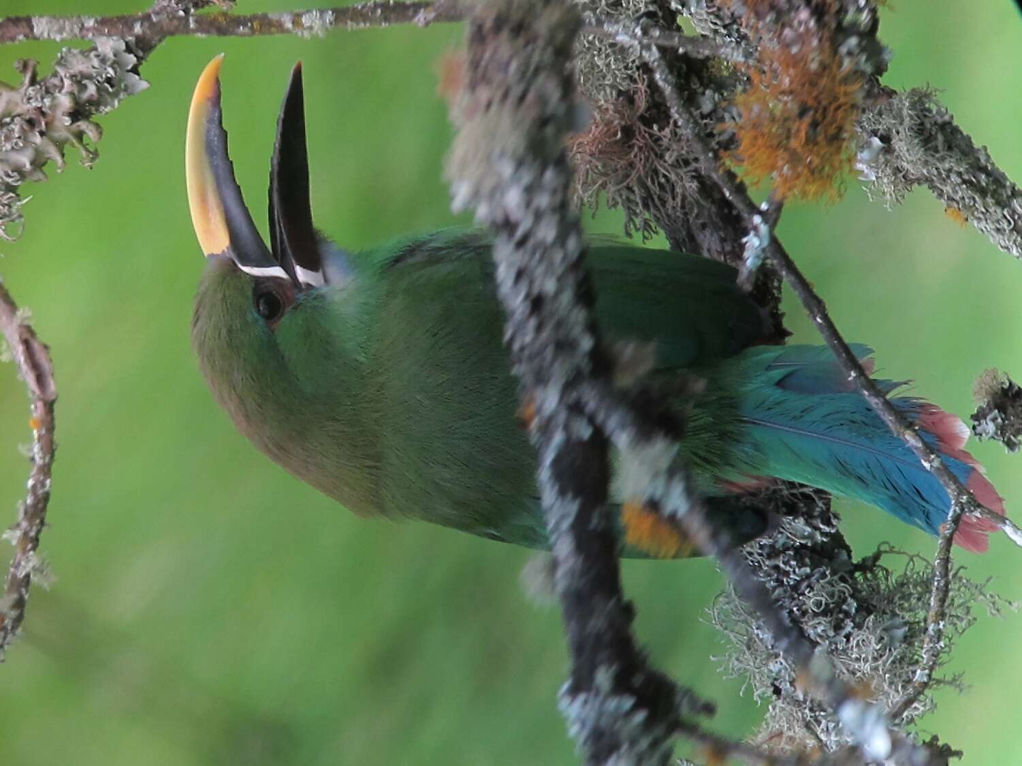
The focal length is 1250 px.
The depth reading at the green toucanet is 14.3 in.
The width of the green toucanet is 3.6 in.
